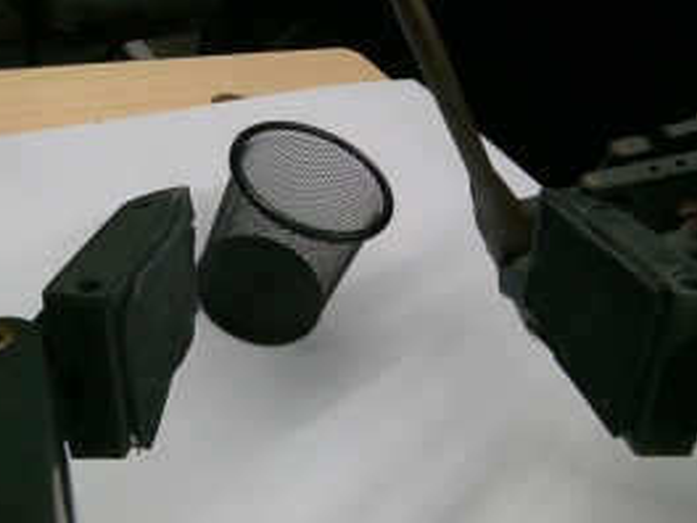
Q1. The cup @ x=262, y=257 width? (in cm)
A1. approximately 7.4 cm

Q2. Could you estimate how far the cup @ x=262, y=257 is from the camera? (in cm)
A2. approximately 29.1 cm

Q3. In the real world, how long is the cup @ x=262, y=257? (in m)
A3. approximately 0.127 m

